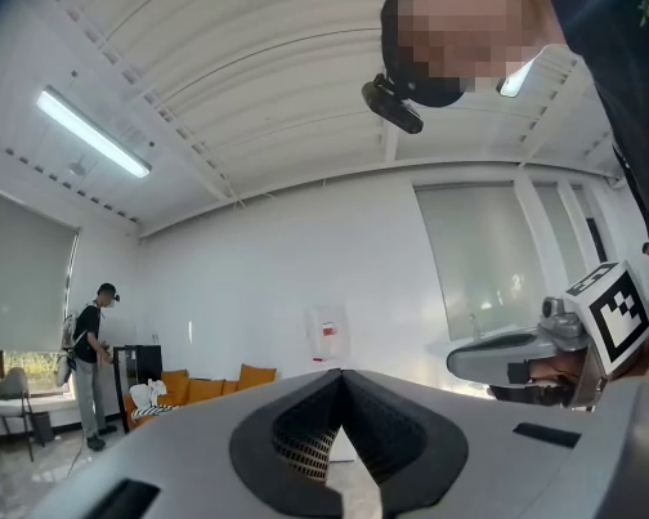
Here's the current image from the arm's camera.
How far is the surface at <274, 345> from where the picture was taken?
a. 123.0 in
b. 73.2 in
b. 73.2 in

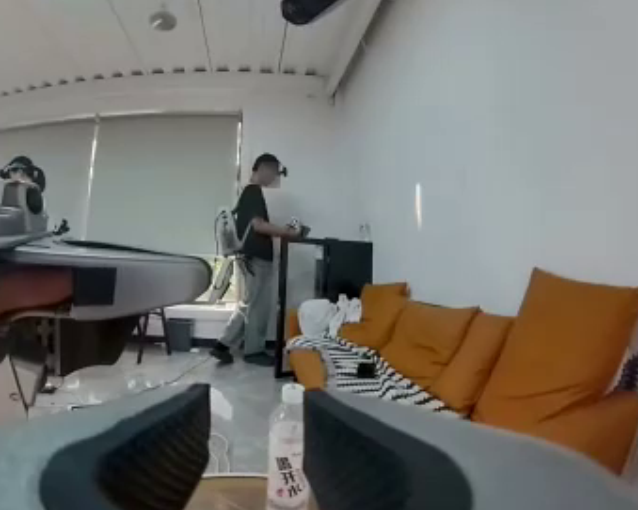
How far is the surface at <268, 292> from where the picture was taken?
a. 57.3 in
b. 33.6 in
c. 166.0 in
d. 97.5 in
d. 97.5 in

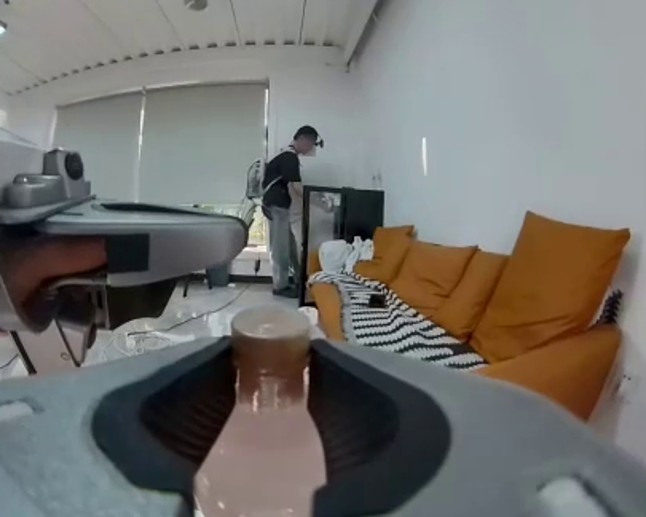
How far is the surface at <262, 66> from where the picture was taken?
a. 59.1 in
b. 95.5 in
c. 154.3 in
b. 95.5 in

